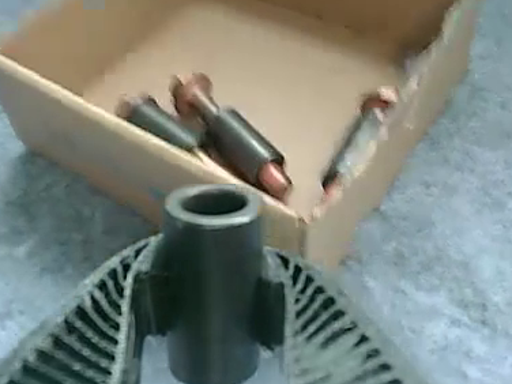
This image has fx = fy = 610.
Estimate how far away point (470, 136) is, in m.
0.26
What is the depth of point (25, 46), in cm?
26.1
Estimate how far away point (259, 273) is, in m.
0.11
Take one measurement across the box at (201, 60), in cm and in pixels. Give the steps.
Real size ≈ 17.6 cm
Edge pixels: (29, 16), (433, 120)
Size in pixels = √((433 − 29)² + (120 − 16)²) = 417 px
